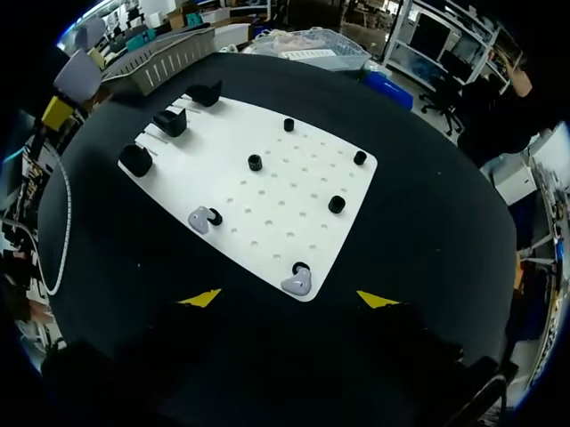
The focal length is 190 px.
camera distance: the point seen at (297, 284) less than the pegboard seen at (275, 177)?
yep

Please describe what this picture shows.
A wide-angle view shows a white board with rows of holes, black cylindrical pieces and two grey pieces on a dark table, in a cluttered workspace.

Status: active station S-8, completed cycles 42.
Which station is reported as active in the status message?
S-8

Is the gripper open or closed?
It appears open.

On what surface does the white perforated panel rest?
The panel rests on a dark tabletop.

